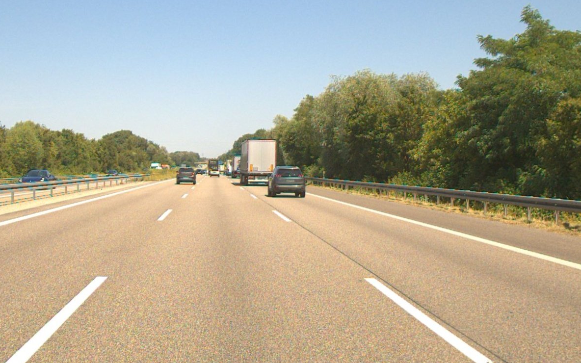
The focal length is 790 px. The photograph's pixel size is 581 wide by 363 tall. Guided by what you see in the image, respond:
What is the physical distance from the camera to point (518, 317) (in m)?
8.57

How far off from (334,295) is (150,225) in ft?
36.6

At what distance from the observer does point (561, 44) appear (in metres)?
35.5

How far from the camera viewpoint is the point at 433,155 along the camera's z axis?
1884 inches

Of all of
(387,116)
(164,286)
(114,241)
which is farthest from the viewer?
(387,116)

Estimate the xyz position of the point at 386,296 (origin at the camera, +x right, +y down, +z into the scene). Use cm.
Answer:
(116, 133, 978)

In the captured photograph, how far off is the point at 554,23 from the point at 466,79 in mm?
5819

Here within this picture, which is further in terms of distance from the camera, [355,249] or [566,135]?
[566,135]

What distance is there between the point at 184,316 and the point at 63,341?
1576mm

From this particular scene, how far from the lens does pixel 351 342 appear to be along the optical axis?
7.20 metres

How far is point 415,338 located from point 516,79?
93.0 feet

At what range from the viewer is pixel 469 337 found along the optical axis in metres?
7.53

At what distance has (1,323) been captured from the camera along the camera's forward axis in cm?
750

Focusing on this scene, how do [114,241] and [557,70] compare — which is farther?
[557,70]

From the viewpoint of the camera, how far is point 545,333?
7720mm

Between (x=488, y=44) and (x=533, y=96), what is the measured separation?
20.6ft

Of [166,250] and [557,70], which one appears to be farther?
[557,70]

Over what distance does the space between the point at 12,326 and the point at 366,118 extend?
58.4m

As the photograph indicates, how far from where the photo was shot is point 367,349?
692cm

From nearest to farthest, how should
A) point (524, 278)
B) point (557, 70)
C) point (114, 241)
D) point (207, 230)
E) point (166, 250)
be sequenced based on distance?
point (524, 278) → point (166, 250) → point (114, 241) → point (207, 230) → point (557, 70)

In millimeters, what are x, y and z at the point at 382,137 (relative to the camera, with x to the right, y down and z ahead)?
(7336, -3362, 64125)

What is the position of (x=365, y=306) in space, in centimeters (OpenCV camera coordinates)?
(83, 134, 898)

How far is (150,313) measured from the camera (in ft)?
27.0
